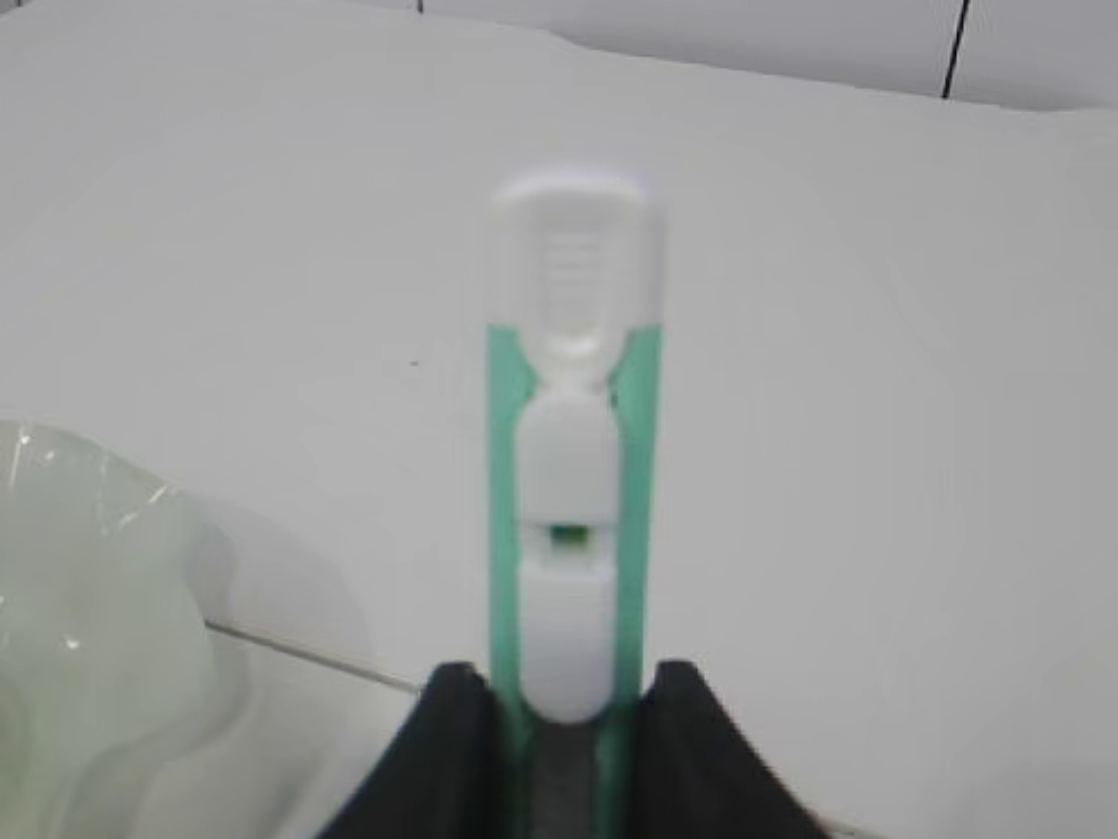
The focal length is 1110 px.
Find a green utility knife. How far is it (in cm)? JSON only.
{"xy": [576, 233], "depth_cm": 9.4}
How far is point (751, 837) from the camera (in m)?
0.083
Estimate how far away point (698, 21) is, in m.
0.798
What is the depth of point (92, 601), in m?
0.366
